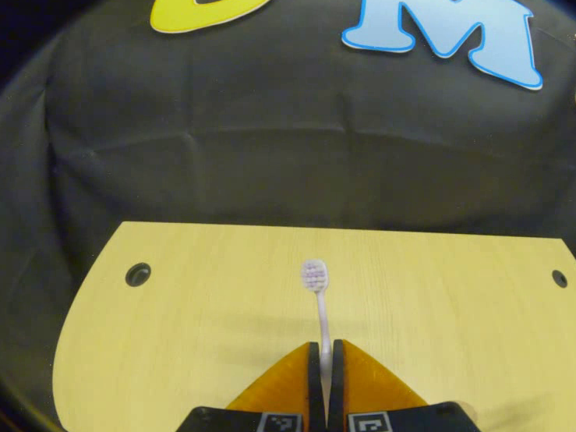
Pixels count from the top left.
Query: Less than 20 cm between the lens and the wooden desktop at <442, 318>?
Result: no
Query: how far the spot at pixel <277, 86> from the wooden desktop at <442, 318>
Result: 51.2 cm
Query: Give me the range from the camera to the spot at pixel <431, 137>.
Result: 38.4 cm
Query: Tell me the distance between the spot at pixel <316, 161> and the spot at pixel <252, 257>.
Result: 23.2 cm
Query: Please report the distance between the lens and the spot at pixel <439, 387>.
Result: 20.5 cm
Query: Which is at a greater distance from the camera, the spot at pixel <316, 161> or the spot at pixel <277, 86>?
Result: the spot at pixel <316, 161>
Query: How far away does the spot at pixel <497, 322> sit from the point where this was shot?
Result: 26.7 cm
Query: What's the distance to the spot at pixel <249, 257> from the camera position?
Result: 42.7 cm
